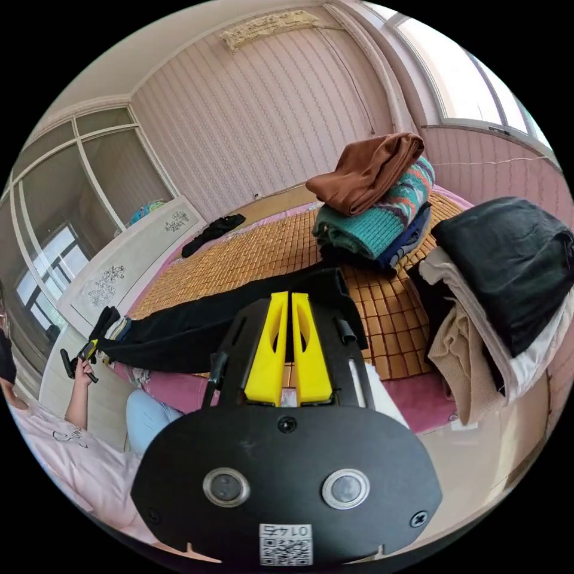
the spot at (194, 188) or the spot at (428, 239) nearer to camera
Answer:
The spot at (428, 239).
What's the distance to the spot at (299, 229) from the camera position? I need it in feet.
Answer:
2.3 ft.
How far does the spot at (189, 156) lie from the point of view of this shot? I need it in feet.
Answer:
4.3 ft.
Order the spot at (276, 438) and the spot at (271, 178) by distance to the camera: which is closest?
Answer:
The spot at (276, 438).
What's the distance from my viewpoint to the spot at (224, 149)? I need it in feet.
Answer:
4.3 ft.
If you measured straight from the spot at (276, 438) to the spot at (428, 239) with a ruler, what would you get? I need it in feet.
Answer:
1.8 ft.
